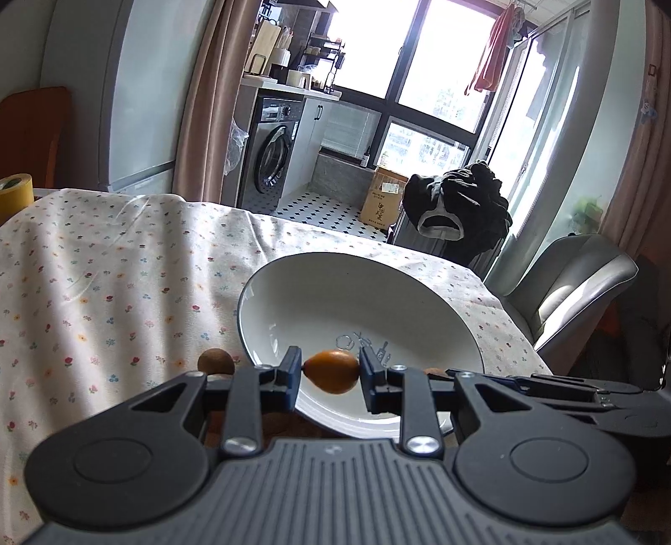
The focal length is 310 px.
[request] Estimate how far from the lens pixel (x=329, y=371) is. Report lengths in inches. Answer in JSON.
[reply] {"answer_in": 5.1}
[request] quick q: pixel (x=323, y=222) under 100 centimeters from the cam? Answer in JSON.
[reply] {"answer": false}
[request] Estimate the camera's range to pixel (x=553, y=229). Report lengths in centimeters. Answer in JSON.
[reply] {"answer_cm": 102.2}
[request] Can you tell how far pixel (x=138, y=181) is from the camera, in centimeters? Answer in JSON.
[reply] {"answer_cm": 83.8}
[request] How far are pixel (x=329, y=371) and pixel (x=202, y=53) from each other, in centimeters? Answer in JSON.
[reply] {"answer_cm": 113.5}
